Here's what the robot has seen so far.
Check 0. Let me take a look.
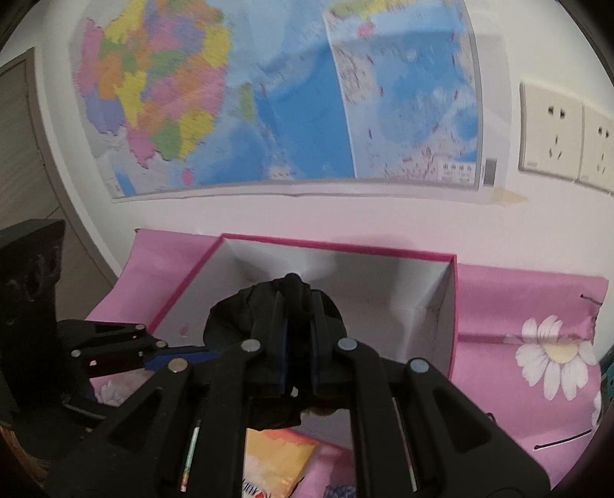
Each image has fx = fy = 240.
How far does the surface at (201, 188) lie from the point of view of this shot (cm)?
The camera sees the surface at (201, 188) at a depth of 36.1 cm.
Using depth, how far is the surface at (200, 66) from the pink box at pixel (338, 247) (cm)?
The estimated distance from the pink box at pixel (338, 247) to the surface at (200, 66) is 27.8 cm.
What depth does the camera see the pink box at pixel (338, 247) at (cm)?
The pink box at pixel (338, 247) lies at roughly 23.7 cm from the camera.
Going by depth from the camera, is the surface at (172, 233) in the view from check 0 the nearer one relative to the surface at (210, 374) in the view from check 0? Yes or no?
No.
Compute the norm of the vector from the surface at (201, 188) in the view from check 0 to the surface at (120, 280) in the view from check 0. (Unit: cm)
The actual distance between the surface at (201, 188) in the view from check 0 and the surface at (120, 280) in the view from check 0 is close to 36.9 cm.
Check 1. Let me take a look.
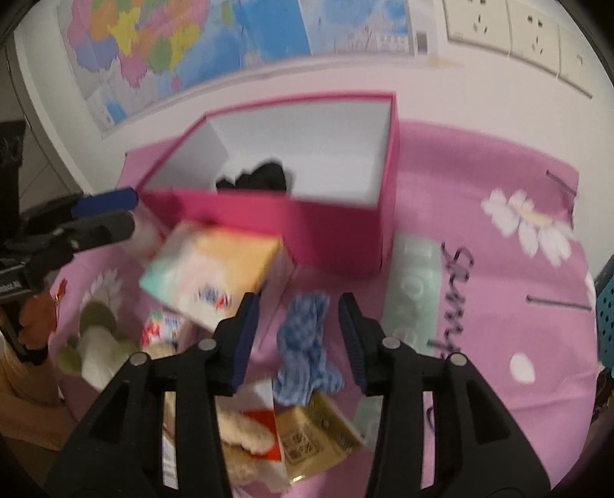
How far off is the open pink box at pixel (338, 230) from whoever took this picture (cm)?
The open pink box at pixel (338, 230) lies at roughly 15.6 cm from the camera.
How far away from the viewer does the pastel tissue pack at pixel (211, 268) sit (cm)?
Seen from the camera, the pastel tissue pack at pixel (211, 268) lies at a depth of 17.9 cm.
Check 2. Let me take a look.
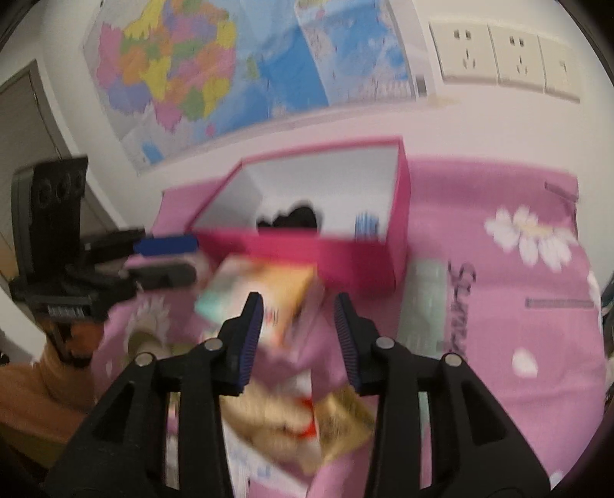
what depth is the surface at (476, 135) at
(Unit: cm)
The scene depth at the surface at (476, 135) is 24.2 cm.
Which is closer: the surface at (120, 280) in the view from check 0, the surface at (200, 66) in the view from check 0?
The surface at (120, 280) in the view from check 0 and the surface at (200, 66) in the view from check 0 differ in depth, and the closer of them is the surface at (200, 66) in the view from check 0.
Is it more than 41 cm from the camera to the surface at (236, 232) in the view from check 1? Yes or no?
No.
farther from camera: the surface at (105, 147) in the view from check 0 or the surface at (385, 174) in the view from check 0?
From the camera's viewpoint, the farther of the surface at (105, 147) in the view from check 0 and the surface at (385, 174) in the view from check 0 is the surface at (105, 147) in the view from check 0.
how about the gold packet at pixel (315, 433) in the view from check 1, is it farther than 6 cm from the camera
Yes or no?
Yes.
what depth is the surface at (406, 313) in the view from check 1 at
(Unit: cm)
From where the picture was taken, the surface at (406, 313) in the view from check 1 is about 17.3 cm away.
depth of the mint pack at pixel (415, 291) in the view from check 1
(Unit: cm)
From where the picture was taken, the mint pack at pixel (415, 291) in the view from check 1 is about 18.1 cm away.
